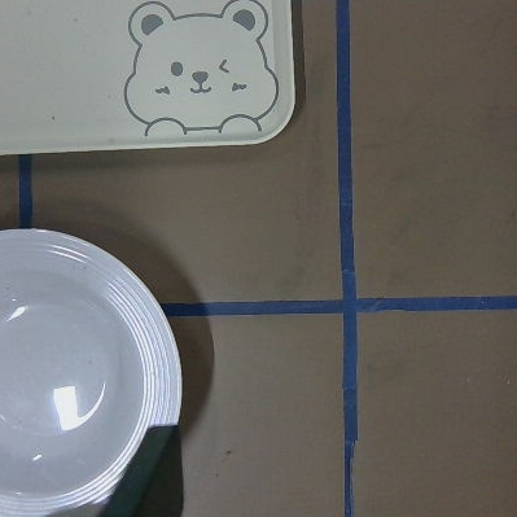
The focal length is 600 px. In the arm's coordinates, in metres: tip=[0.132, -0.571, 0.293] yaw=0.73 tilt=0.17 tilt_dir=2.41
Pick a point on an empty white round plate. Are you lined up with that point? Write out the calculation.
Empty white round plate: at (29, 379)
Spot straight below the gripper: (342, 316)
Error right in the image: about -0.237 m
Error up in the image: about -0.041 m
Image right, in the arm's axes = (cos(yaw), sin(yaw)) = (cos(0.73), sin(0.73)) = (0.745, 0.667)
Image up, in the arm's axes = (-sin(yaw), cos(yaw)) = (-0.667, 0.745)
Move = error right * image right + error up * image up = -0.237 * (0.745, 0.667) + (-0.041) * (-0.667, 0.745) = (-0.149, -0.189) m
Target = tip + move = (0.132, -0.571) + (-0.149, -0.189) = (-0.017, -0.760) m
Distance to move = sqrt((-0.149)^2 + (-0.189)^2) = 0.241 m
Lined up (within 0.02 m)? 0.241 >= 0.02, so no
